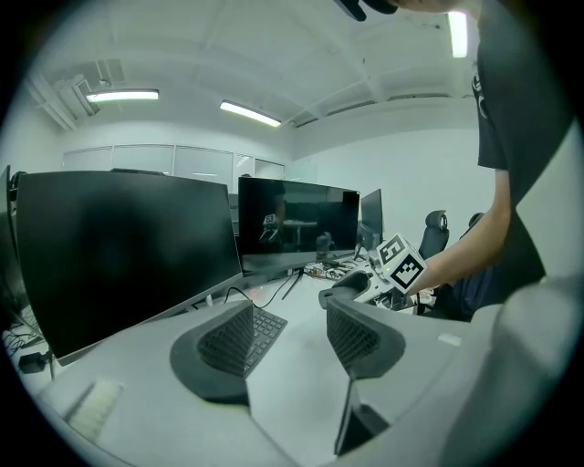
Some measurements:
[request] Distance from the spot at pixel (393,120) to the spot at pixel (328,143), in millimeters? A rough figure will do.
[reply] approximately 1537 millimetres
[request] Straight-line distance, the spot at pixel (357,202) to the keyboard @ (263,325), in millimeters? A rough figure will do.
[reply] approximately 715 millimetres
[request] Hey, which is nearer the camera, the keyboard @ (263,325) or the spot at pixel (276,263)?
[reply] the keyboard @ (263,325)
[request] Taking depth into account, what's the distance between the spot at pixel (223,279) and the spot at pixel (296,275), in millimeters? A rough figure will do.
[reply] approximately 417 millimetres
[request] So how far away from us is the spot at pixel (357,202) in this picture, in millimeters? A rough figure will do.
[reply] approximately 707 millimetres
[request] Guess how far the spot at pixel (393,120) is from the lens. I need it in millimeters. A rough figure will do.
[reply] approximately 1932 millimetres
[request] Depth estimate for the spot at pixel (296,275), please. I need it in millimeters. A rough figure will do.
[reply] approximately 718 millimetres
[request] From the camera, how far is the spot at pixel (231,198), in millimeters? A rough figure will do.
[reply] approximately 479 millimetres
